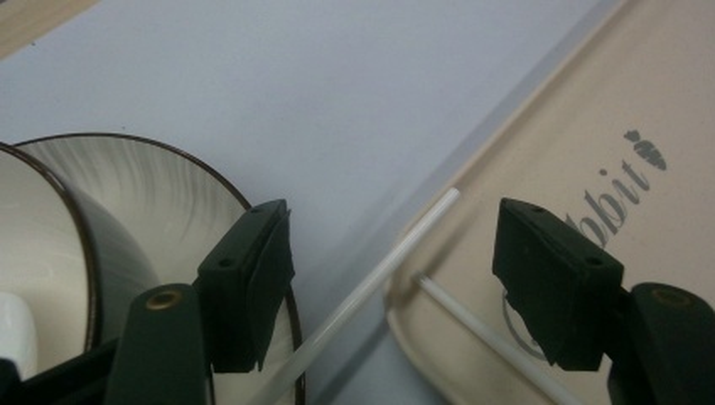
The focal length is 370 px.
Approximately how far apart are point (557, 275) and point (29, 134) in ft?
0.784

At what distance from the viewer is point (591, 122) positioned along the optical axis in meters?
0.156

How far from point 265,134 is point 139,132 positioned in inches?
2.54

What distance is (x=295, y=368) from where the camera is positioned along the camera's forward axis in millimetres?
95

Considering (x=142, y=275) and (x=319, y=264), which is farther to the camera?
(x=319, y=264)

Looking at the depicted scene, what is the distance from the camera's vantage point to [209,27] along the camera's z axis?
0.677 feet

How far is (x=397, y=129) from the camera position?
169mm

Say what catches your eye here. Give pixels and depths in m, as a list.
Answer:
- white stick (371, 286): 0.132 m

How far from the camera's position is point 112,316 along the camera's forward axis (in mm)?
64

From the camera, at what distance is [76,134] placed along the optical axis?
0.455ft

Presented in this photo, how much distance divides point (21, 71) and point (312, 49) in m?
0.163

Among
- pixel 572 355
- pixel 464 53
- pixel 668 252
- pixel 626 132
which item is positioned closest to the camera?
pixel 572 355

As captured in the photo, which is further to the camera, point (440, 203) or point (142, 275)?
point (440, 203)

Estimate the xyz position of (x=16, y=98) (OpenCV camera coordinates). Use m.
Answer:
(-0.182, -0.055, 0.194)

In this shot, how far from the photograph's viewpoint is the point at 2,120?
0.188m

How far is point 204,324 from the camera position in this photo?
2.40 inches

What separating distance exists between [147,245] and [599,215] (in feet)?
0.577

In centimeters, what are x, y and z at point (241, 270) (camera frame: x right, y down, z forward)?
(-2.1, 1.2, 6.7)
